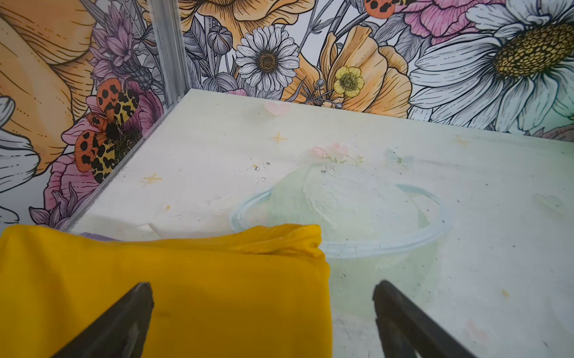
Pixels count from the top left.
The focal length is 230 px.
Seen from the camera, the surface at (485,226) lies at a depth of 12.1 in.
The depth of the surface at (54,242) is 5.6 in.
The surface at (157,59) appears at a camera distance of 16.0 in.
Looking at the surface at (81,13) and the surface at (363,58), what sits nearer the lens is the surface at (81,13).
